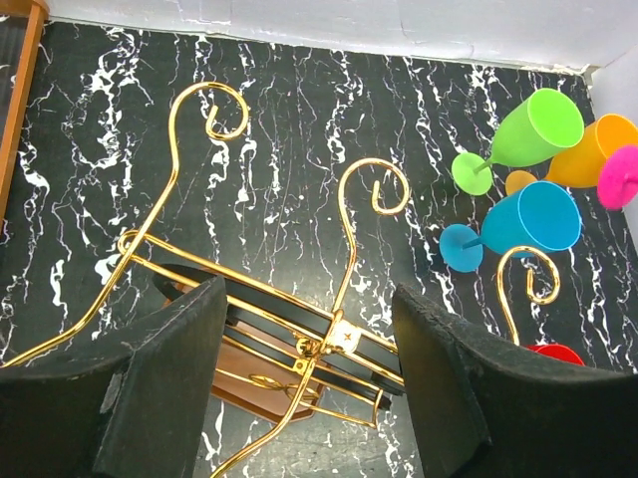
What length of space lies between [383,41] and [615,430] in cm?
69.6

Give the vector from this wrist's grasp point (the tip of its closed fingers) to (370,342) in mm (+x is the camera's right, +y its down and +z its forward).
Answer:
(33, 36, 63)

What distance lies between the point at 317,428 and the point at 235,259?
22.9 centimetres

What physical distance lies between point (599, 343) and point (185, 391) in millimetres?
708

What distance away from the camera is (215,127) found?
537mm

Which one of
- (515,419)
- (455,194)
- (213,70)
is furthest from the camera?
(455,194)

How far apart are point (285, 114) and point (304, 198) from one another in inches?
5.25

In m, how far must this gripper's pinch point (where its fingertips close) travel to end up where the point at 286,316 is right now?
0.07

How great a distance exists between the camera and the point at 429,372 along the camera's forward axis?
0.10 m

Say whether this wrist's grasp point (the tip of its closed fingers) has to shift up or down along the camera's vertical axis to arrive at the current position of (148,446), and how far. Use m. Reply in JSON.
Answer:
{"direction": "down", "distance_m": 0.024}

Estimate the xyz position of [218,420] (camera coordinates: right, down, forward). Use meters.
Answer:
(-0.106, 0.205, 0.443)

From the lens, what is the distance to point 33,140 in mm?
471

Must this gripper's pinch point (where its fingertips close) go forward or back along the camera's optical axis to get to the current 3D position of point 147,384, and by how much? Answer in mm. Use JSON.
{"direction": "back", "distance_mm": 70}

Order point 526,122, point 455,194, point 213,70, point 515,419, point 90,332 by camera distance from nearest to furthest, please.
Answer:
point 515,419 → point 90,332 → point 526,122 → point 213,70 → point 455,194

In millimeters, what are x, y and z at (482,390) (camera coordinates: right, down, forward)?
(30, 26, 69)

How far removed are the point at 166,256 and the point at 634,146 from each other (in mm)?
554

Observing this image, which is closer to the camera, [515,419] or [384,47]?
[515,419]

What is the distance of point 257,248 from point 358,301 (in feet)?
0.49

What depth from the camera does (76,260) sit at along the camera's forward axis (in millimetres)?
448

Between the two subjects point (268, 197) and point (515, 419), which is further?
point (268, 197)

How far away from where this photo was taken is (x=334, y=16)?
587 mm

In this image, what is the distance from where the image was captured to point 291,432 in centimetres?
45.8

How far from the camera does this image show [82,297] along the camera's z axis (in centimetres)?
44.0

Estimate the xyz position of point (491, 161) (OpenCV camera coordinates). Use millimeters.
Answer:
(265, -118, 571)

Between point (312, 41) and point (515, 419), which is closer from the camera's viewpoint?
point (515, 419)

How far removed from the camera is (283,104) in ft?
1.89

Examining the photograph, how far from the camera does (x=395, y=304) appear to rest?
0.14 metres
